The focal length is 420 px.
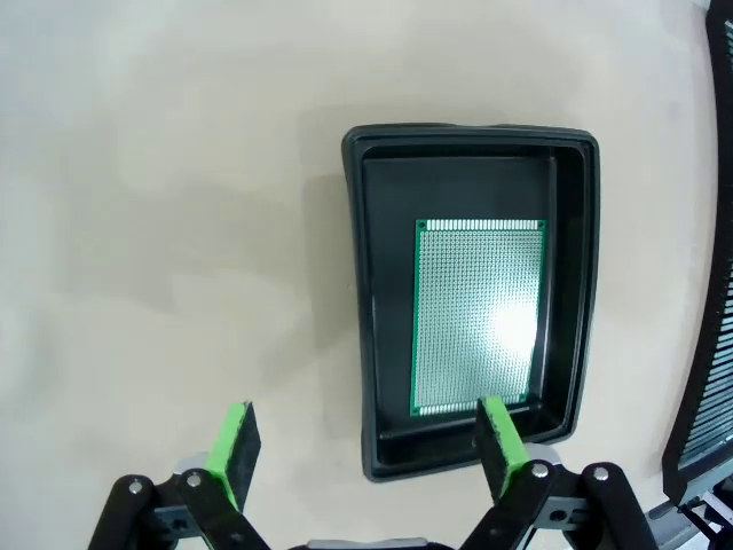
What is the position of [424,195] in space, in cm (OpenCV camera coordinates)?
(3.0, -4.5, 21.3)

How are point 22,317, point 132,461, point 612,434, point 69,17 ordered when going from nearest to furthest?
point 69,17 < point 22,317 < point 132,461 < point 612,434

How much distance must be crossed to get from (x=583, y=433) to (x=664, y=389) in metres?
0.095

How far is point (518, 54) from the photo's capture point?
0.202 meters

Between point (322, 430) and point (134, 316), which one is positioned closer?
point (134, 316)

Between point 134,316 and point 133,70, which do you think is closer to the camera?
point 133,70

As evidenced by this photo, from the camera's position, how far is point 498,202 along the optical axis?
0.220 meters

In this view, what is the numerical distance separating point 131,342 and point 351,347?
0.419ft

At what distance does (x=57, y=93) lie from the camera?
16.6cm

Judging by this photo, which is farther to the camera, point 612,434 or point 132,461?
point 612,434

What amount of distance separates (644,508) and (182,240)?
19.84 inches

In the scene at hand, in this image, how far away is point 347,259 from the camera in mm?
216

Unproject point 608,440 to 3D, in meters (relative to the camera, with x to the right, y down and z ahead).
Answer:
(0.203, 0.134, 0.287)

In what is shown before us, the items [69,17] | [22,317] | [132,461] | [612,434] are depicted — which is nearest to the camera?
[69,17]

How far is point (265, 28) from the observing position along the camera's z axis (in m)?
0.179

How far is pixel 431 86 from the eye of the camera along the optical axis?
200 mm

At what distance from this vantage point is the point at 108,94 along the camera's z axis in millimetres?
173

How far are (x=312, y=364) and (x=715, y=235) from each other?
0.337 m

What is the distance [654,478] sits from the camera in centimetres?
31.9

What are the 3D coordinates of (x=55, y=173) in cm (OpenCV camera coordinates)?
(-17.3, -5.9, 17.7)

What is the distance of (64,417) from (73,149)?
171mm

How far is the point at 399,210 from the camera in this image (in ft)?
0.697

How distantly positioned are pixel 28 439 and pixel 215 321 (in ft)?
0.624
